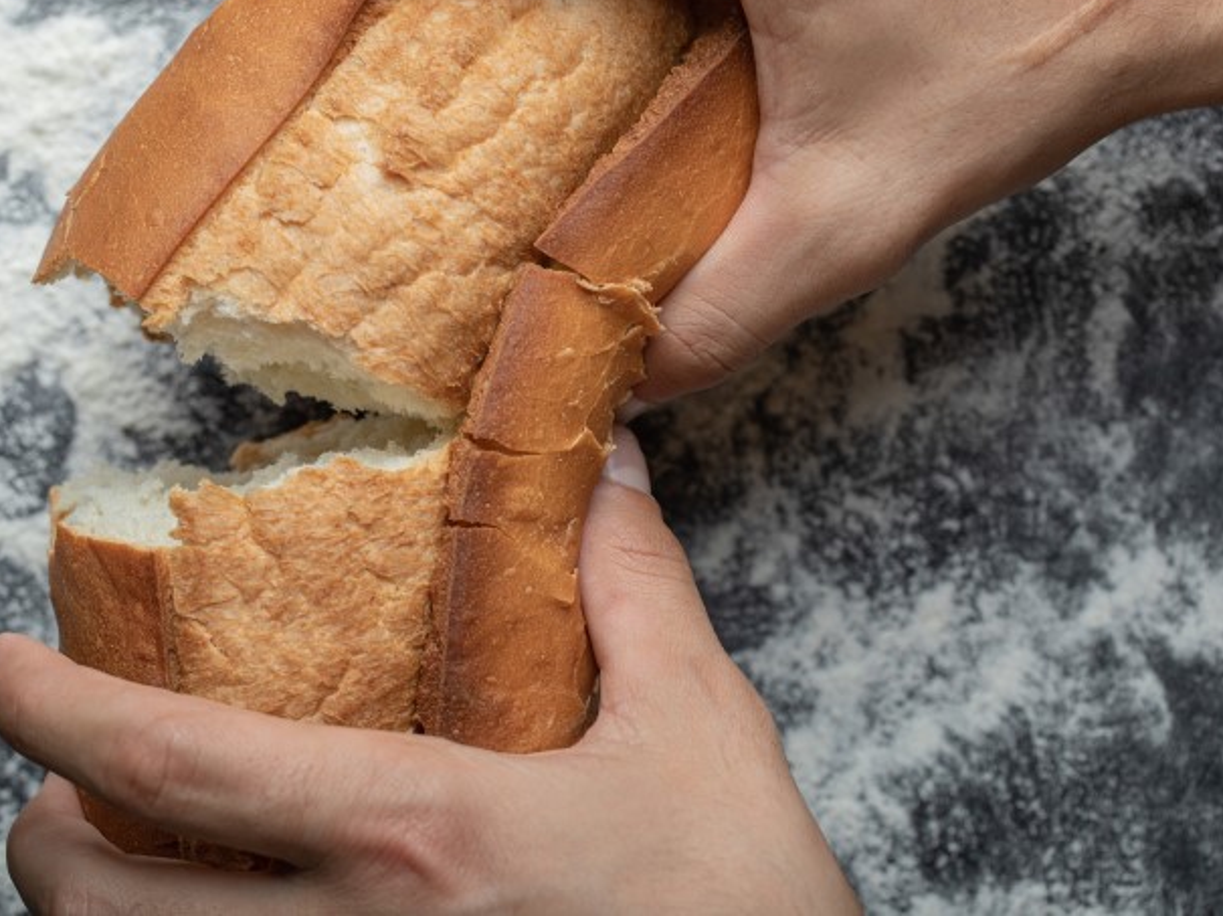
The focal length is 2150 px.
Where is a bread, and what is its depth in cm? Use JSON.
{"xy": [403, 298], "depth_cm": 38.6}
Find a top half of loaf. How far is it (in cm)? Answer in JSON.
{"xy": [409, 160], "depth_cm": 38.4}
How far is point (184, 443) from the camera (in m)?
0.493
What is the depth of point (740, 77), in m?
0.412
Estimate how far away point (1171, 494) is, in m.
0.507
